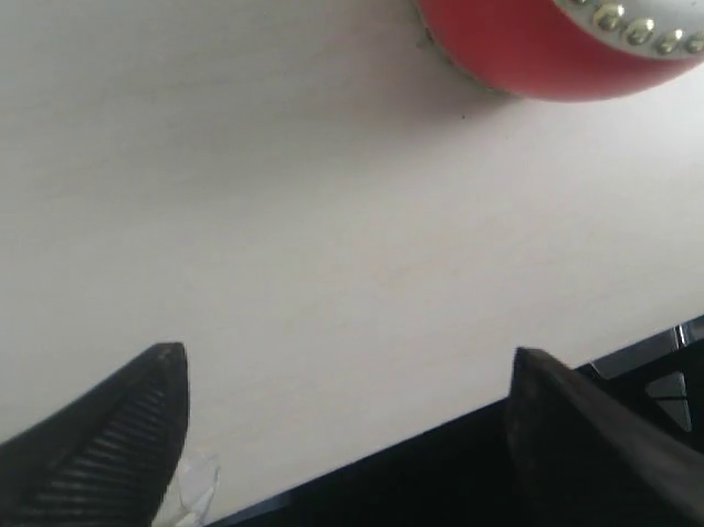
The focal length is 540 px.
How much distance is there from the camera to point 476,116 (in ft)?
0.876

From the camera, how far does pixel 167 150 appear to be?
0.236 metres

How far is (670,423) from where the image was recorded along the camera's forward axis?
0.471 metres

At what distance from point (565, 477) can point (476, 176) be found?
0.195 metres

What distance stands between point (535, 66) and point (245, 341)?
0.170 m

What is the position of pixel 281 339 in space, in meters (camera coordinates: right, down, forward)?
(-0.034, 0.036, 0.261)

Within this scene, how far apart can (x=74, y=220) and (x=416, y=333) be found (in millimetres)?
166

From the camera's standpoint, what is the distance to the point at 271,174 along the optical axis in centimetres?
24.8

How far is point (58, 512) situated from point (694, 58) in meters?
0.211

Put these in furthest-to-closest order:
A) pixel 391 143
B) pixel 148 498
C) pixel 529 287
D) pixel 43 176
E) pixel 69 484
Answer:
pixel 529 287
pixel 391 143
pixel 43 176
pixel 148 498
pixel 69 484

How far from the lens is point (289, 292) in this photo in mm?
259

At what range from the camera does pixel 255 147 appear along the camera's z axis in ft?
0.803

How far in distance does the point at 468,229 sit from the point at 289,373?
0.374 ft

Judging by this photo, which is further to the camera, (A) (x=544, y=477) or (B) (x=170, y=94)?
(B) (x=170, y=94)

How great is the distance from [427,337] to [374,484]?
0.123m

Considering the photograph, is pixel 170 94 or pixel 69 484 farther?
pixel 170 94

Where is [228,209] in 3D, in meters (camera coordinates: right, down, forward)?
(-0.056, -0.025, 0.246)

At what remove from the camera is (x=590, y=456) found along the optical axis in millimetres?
87

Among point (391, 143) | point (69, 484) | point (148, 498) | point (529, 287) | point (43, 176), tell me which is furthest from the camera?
point (529, 287)

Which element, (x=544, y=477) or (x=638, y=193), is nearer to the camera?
(x=544, y=477)

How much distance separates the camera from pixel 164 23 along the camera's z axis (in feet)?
0.749

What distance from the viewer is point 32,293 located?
0.233 m

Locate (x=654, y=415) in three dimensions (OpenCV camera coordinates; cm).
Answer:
(26.0, 13.0, 47.9)
